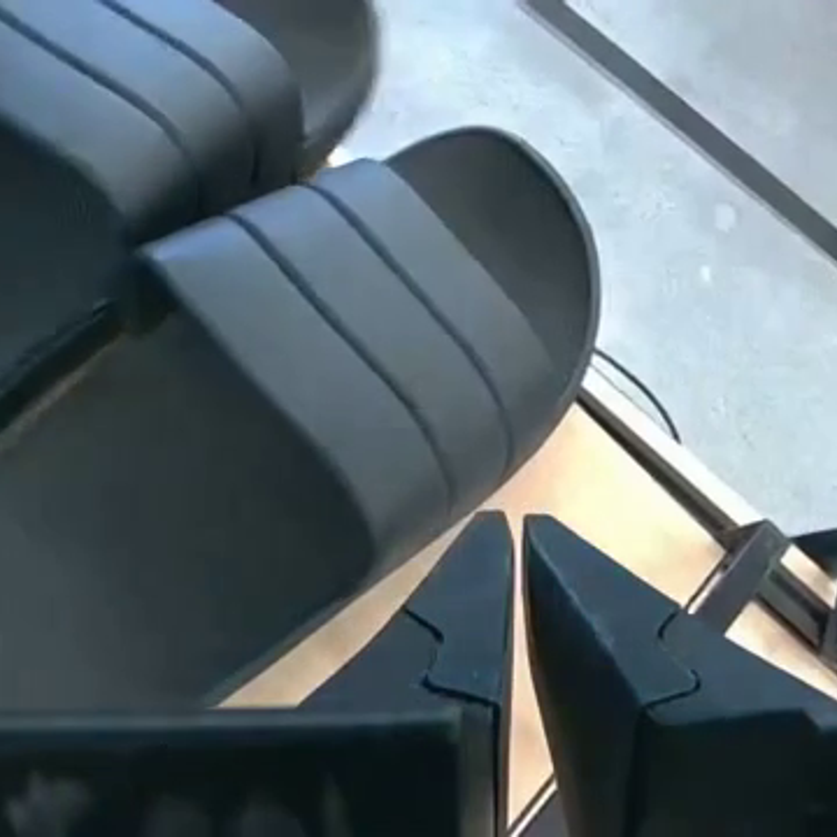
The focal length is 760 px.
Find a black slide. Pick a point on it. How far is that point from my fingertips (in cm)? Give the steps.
Where the fingertips would meet: pixel (535, 547), depth ~ 10.9 cm
Black slide: pixel (156, 519), depth ~ 21.4 cm
Ahead = object depth - fingertip depth = 21.4 - 10.9 = 10.5 cm
Right of the fingertips ~ -9.7 cm
Down from the fingertips ~ 1.0 cm
Straight-line distance = sqrt(ahead**2 + right**2 + down**2) = sqrt(10.5**2 + (-9.7)**2 + 1.0**2) = 14.3 cm
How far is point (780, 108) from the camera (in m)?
1.69
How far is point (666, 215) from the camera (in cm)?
153.2
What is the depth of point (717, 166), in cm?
159.8
